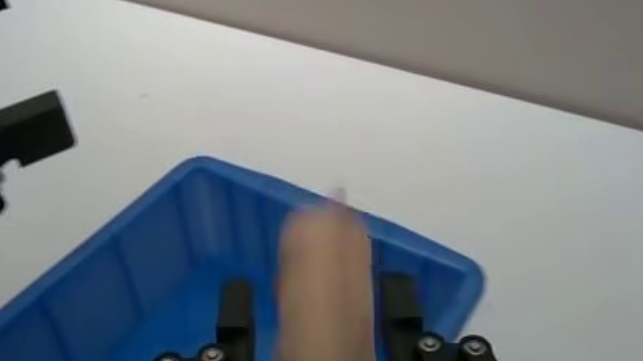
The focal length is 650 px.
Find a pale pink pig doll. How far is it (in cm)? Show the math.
Location: (324, 353)
Edge pixels: (278, 319), (372, 317)
Size in pixels = √((372 − 278)² + (319 − 317)²) = 94 px
Real size ≈ 2.3 cm
Distance from the camera = focal length × real size / size in pixels = 650 × 2.3 / 94 = 15.9 cm
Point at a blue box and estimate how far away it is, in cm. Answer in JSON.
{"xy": [66, 353], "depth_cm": 31.8}
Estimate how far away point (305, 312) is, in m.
0.16
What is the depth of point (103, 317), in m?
0.33
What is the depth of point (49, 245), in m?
0.42
